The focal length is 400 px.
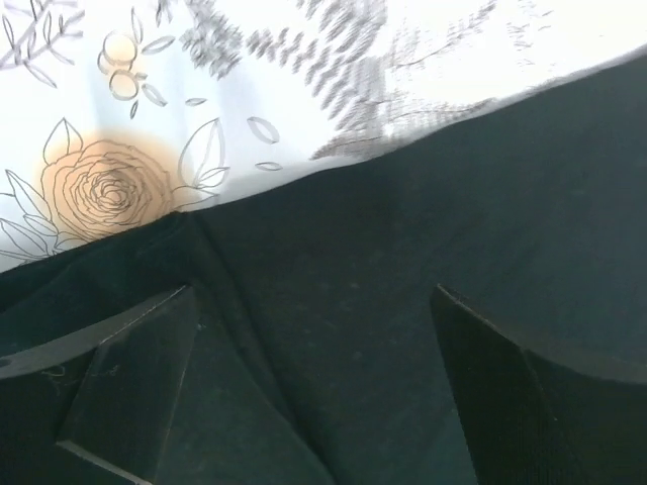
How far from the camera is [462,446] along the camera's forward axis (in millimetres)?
289

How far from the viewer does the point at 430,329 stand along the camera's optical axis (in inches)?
8.57

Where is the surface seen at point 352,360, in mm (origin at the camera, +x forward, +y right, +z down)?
(211, 20, 61)

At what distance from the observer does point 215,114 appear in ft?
0.441

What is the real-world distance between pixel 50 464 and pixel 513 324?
4.19 inches

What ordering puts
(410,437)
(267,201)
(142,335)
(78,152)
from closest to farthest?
(142,335), (78,152), (267,201), (410,437)

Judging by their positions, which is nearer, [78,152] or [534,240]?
[78,152]

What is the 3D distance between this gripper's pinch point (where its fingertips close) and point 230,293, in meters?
0.040

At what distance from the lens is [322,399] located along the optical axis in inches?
8.62

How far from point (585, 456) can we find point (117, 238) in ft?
0.479

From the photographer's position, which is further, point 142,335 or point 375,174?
point 375,174

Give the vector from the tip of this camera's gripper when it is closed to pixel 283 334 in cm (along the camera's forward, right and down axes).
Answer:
(4.0, -1.4, 2.4)

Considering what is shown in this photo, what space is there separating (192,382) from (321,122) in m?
0.132

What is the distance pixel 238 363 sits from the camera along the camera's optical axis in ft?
0.620

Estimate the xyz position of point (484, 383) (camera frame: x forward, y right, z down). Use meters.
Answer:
(0.103, 0.044, 0.036)

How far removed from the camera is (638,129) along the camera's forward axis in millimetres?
193

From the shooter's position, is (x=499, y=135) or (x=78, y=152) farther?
(x=499, y=135)

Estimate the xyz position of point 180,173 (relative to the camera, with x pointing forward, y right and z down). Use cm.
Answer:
(14.0, -4.8, -2.6)

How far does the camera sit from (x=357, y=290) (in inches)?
7.44

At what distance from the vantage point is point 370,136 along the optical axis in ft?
0.506

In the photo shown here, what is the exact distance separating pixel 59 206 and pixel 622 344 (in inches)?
13.91

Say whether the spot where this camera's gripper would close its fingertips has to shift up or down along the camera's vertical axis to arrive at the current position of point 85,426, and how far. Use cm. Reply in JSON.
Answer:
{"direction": "down", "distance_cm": 1.9}

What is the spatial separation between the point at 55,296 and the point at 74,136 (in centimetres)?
6.1

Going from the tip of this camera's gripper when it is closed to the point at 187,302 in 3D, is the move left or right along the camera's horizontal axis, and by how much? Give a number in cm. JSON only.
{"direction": "left", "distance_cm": 4.3}

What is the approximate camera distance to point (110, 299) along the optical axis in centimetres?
15.3

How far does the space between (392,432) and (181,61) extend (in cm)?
24.0

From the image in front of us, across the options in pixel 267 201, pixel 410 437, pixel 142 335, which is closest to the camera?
pixel 142 335
